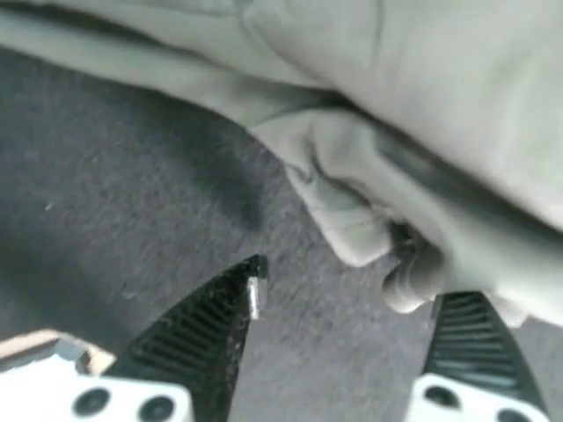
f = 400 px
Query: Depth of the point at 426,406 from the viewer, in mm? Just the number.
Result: 74
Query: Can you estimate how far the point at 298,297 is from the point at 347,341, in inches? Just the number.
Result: 1.2
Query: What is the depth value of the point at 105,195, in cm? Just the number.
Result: 13.6
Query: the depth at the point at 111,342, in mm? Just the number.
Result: 177
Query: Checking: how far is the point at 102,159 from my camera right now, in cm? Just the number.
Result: 13.0
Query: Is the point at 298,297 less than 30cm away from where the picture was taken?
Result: Yes.
